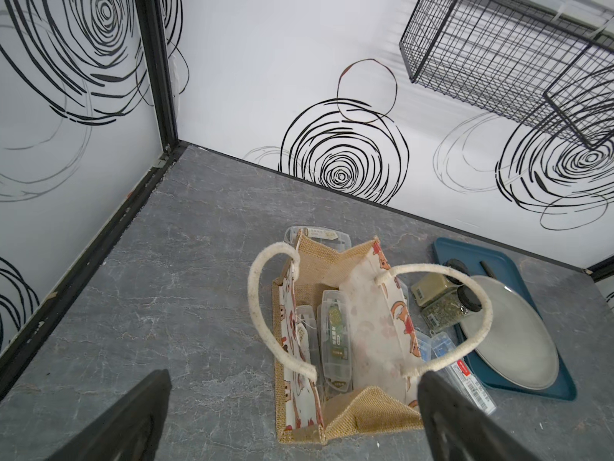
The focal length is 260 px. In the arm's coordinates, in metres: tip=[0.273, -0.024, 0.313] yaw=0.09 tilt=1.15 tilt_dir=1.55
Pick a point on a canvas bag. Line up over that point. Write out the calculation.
Canvas bag: at (379, 408)
Spot straight below the gripper: (234, 430)
Error right in the image ≈ 0.139 m
Error up in the image ≈ 0.014 m
Image right, in the arm's axes = (cos(yaw), sin(yaw)) = (cos(0.09), sin(0.09)) = (0.996, 0.090)
Image up, in the arm's axes = (-sin(yaw), cos(yaw)) = (-0.090, 0.996)
Move = error right × image right + error up × image up = 0.139 × (0.996, 0.090) + 0.014 × (-0.090, 0.996) = (0.137, 0.026) m
Target = tip + move = (0.273, -0.024) + (0.137, 0.026) = (0.410, 0.002) m
Length of the move = √(0.137² + 0.026²) = 0.139 m
Already lined up (within 0.02 m)? 0.139 ≥ 0.02, so no
